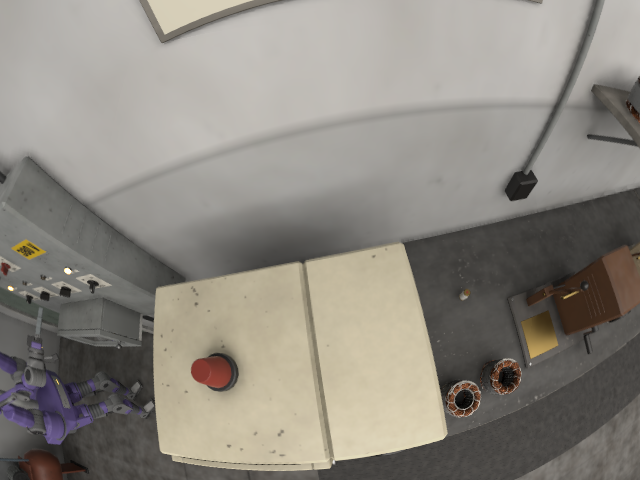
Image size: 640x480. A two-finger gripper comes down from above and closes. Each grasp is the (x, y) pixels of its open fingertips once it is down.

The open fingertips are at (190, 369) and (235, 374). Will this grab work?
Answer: Yes

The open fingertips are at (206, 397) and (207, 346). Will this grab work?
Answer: Yes

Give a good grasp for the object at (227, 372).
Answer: [[212, 398], [214, 346]]

